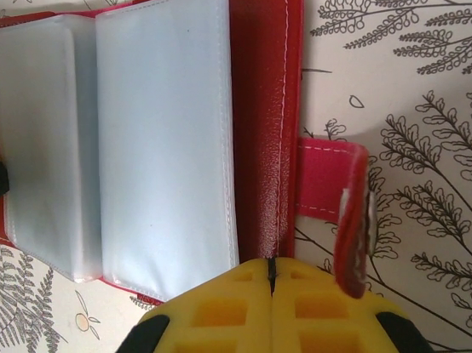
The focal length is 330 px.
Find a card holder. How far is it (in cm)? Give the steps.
Location: (44, 59)
Endpoints: (42, 19), (49, 263)
Apparent size = √((49 − 42)² + (263 − 19)²) = 244 px
Real size ≈ 9.2 cm
Depth = focal length × real size / apparent size = 330 × 9.2 / 244 = 12.4 cm
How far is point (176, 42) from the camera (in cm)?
8.9
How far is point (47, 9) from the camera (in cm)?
14.0
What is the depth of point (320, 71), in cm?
8.9
